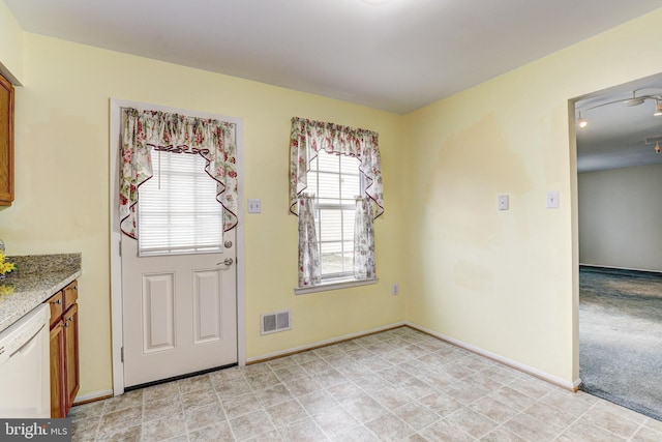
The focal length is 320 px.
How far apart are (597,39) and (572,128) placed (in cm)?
58

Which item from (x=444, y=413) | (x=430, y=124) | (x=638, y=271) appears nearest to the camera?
(x=444, y=413)

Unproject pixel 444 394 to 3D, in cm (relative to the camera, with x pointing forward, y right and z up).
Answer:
(227, 80, -123)

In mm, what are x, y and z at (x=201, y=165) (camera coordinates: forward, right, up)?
(2607, -1057, 455)

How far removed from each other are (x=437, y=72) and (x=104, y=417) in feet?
11.4

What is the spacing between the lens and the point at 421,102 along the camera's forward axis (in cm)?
338

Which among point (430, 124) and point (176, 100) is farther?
point (430, 124)

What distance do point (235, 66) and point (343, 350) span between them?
2678 millimetres

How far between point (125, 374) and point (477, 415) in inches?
96.2

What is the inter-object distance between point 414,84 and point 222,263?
7.63 ft

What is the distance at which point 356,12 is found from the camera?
6.20 ft

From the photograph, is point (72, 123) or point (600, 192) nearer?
point (72, 123)

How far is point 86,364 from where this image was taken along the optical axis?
7.29 feet

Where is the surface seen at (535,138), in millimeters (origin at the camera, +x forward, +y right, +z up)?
(2518, 1606, 651)

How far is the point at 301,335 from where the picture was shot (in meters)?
3.07

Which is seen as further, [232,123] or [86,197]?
[232,123]

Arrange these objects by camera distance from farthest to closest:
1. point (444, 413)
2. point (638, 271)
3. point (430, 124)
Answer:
1. point (638, 271)
2. point (430, 124)
3. point (444, 413)

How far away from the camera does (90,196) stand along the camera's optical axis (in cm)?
224

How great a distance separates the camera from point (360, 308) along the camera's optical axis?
3.42m

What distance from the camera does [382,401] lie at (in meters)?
2.20

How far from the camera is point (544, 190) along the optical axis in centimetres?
246

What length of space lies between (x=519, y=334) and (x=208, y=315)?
2579 mm

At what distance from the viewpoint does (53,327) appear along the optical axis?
1680mm
